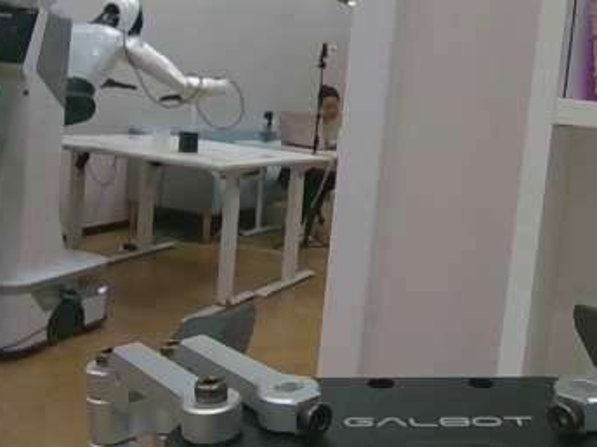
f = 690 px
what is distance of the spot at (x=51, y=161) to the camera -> The estimated depth of the spot at (x=51, y=161) from the camera is 266.6 centimeters.
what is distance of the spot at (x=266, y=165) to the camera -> The estimated depth of the spot at (x=266, y=165) from the camera is 334.4 centimeters.
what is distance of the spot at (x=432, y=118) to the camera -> The estimated depth of the spot at (x=432, y=118) from the camera is 75.5 centimeters.
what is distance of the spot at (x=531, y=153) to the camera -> The estimated depth of the spot at (x=531, y=153) from the camera is 47.2 centimeters.
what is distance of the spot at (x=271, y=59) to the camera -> The estimated depth of the spot at (x=271, y=59) from the camera is 599.0 centimeters.
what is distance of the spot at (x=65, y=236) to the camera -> The estimated depth of the spot at (x=65, y=236) from the camera is 382.1 centimeters.
